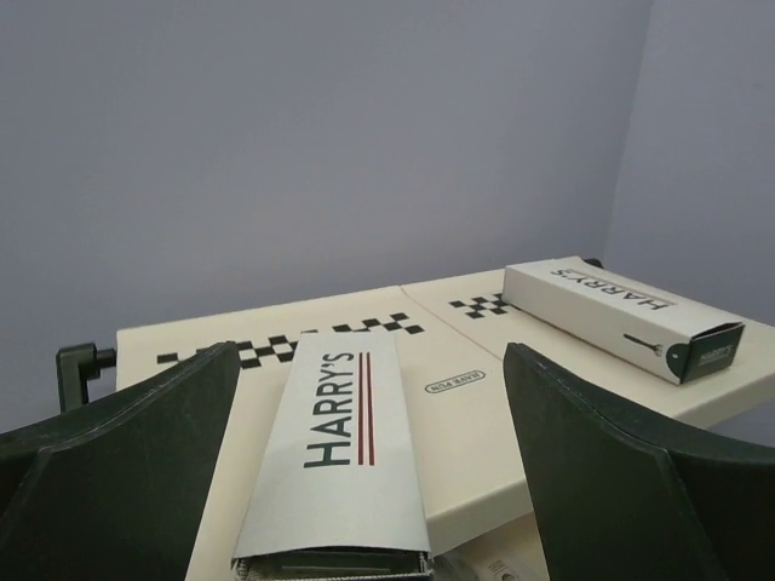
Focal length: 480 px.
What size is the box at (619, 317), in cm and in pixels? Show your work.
Physical size ≈ 17.1 cm
Endpoints: (505, 275), (732, 359)
Size in the image = √((732 - 505)² + (359 - 275)²) = 242 px
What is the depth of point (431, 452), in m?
0.230
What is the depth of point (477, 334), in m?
0.354
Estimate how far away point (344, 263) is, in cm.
46.0
